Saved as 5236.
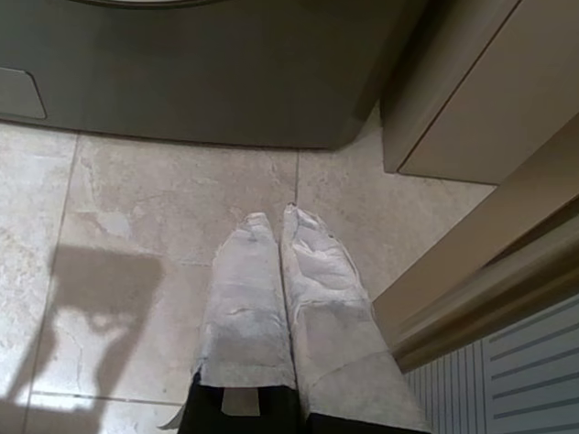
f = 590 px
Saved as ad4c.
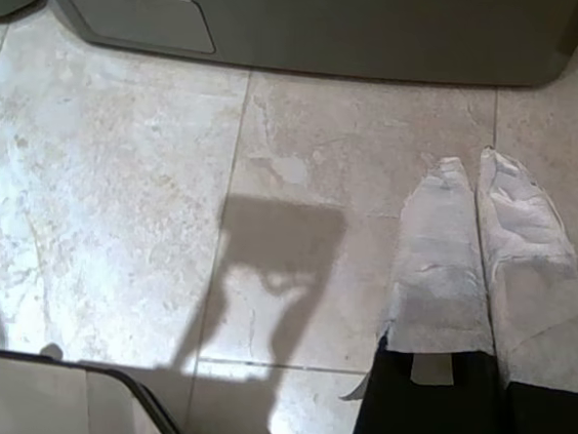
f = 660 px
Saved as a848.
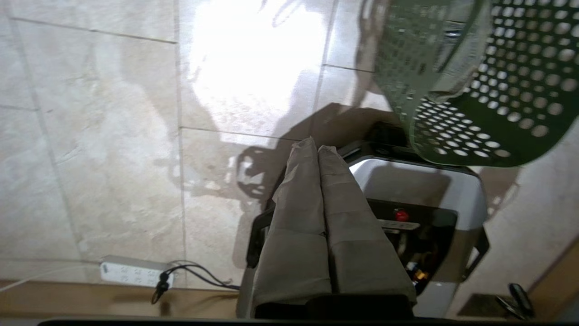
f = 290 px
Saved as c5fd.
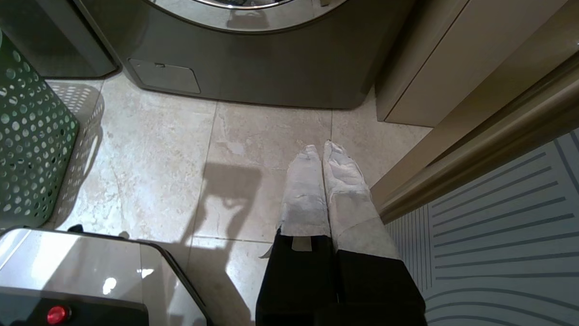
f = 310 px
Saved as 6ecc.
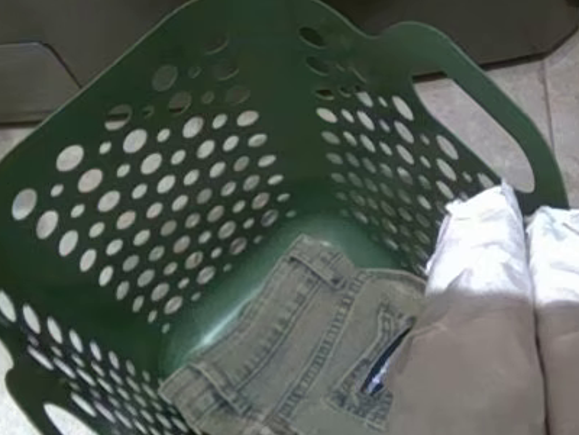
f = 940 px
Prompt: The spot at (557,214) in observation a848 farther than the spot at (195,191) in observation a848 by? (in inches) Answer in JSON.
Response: {"estimate_in": 6.7}

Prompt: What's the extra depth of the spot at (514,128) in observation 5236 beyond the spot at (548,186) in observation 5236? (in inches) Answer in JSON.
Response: {"estimate_in": 19.6}

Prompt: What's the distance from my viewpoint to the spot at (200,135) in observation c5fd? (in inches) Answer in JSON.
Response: {"estimate_in": 33.2}

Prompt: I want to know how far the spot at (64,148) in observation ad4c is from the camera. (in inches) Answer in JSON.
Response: {"estimate_in": 35.0}

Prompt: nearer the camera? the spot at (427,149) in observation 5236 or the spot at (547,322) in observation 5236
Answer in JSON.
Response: {"estimate": "spot at (547,322) in observation 5236"}

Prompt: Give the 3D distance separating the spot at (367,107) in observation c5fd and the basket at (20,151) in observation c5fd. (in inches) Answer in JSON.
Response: {"estimate_in": 32.3}

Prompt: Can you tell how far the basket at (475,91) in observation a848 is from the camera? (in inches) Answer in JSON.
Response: {"estimate_in": 24.5}

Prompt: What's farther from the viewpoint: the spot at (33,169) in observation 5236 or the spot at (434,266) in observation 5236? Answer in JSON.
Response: {"estimate": "spot at (33,169) in observation 5236"}

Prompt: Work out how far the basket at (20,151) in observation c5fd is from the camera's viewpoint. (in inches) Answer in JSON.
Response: {"estimate_in": 24.5}

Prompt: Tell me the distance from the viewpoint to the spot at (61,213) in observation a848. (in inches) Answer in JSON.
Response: {"estimate_in": 32.7}

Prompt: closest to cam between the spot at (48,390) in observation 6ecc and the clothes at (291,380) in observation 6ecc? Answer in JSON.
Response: {"estimate": "spot at (48,390) in observation 6ecc"}

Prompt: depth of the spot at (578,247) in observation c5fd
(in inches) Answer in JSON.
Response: {"estimate_in": 7.0}

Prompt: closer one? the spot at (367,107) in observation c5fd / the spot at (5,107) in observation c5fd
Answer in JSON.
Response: {"estimate": "spot at (5,107) in observation c5fd"}

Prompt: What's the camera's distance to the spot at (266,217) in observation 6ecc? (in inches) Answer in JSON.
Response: {"estimate_in": 31.6}

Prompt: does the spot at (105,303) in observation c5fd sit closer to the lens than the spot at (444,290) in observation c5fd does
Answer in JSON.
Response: {"estimate": false}

